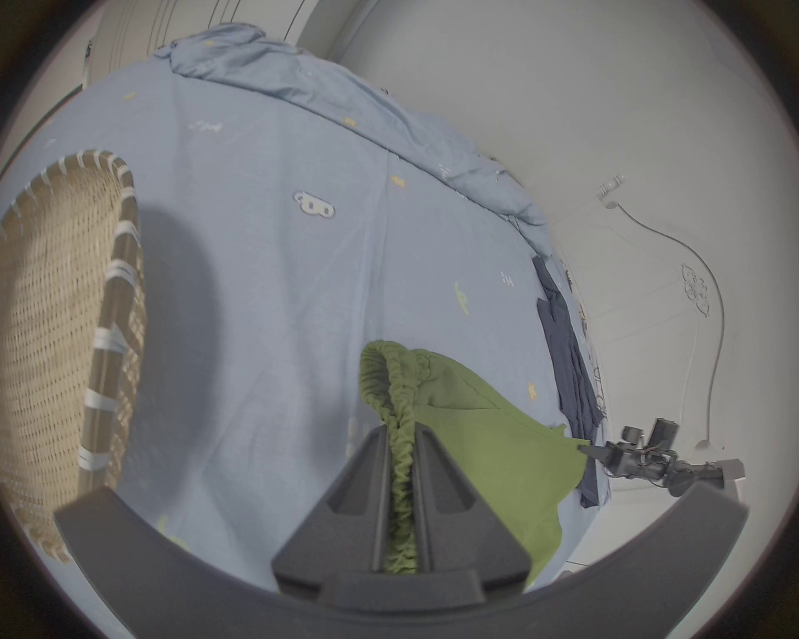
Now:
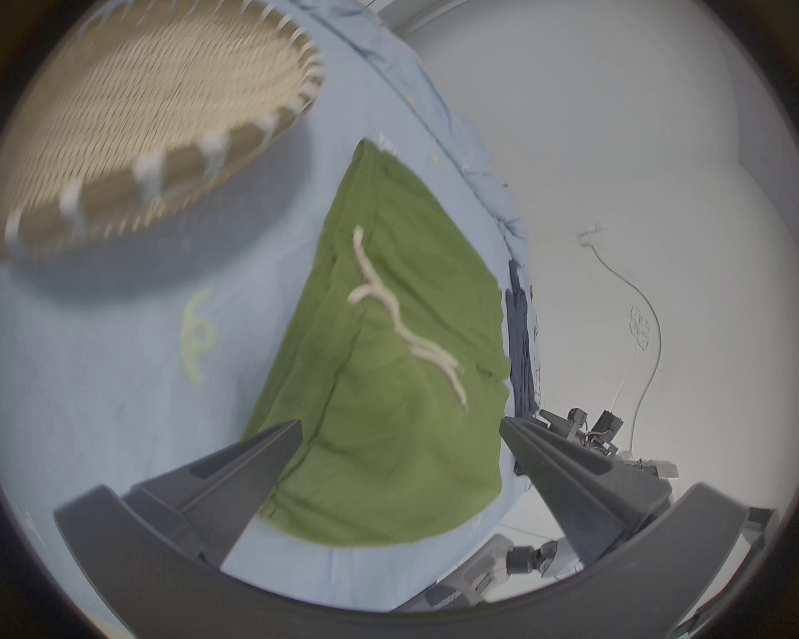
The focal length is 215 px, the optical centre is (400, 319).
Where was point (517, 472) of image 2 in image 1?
[584, 505]
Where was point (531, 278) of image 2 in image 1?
[564, 262]
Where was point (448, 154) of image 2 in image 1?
[419, 167]
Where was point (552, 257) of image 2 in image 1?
[579, 231]
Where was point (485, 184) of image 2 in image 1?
[477, 183]
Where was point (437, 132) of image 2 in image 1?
[396, 146]
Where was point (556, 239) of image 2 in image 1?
[577, 208]
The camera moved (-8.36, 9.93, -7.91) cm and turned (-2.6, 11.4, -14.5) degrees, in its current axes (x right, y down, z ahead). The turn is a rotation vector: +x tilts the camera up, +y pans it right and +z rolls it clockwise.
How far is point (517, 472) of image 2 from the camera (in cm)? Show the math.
In image 1: (584, 505)
Lens distortion: too large to triangulate
Estimated depth ≈ 51.3 cm
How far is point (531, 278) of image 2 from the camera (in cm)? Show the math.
In image 1: (564, 262)
Lens distortion: too large to triangulate
Estimated depth ≈ 117.8 cm
